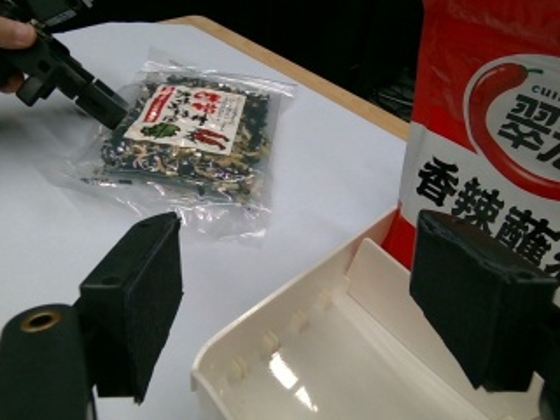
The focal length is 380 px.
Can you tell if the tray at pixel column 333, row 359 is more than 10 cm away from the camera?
Yep.
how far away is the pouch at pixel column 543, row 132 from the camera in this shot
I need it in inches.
Roughly 6.8 in.
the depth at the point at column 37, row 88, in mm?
Roughly 302 mm.
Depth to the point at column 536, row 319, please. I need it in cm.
Roughly 7.0 cm.
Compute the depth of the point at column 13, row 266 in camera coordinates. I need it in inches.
Roughly 10.4 in.
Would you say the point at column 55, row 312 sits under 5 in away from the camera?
Yep.
